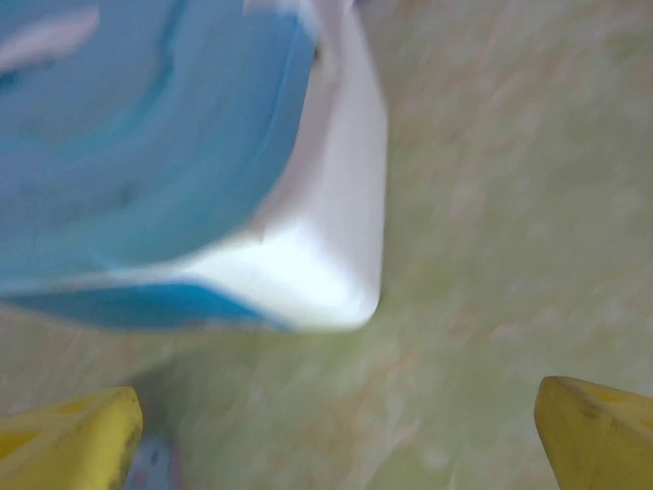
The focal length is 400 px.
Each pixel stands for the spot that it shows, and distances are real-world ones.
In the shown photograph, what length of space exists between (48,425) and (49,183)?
0.243ft

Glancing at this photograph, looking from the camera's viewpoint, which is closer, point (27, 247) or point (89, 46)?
point (27, 247)

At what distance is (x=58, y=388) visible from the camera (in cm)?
34.7

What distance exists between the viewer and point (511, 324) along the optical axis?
0.217m

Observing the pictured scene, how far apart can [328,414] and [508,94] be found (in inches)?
9.92

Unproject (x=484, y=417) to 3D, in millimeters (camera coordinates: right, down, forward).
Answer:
(80, 88, 203)

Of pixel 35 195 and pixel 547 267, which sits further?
pixel 547 267

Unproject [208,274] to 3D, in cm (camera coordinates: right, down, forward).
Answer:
(-4.8, 1.1, 15.9)

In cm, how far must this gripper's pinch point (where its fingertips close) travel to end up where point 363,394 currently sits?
15.1

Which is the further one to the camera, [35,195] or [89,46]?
[89,46]

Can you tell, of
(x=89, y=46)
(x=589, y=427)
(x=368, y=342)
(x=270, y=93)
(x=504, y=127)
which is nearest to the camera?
(x=589, y=427)

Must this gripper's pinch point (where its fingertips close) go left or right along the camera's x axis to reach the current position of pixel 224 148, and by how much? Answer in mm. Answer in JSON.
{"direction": "left", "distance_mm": 27}

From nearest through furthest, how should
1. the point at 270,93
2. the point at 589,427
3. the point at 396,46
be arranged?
the point at 589,427
the point at 270,93
the point at 396,46

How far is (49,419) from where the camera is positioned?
0.074 metres

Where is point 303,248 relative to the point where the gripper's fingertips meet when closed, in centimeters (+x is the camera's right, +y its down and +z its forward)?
(-1.2, -3.5, 6.0)

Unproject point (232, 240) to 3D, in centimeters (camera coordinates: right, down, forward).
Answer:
(-3.1, -0.2, 12.6)

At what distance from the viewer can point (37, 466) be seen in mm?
64

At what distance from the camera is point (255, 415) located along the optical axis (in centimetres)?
25.7

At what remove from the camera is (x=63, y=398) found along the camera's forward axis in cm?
33.7

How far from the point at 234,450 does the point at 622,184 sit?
0.284 m

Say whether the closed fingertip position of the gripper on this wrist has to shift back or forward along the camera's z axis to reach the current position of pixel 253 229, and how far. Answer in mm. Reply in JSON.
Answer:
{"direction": "forward", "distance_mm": 35}

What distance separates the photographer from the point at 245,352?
0.280 metres

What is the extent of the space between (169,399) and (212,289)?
0.519ft

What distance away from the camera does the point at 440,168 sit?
281 mm

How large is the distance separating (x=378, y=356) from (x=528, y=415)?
0.277 feet

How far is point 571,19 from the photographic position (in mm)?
291

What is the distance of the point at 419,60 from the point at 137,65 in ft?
0.888
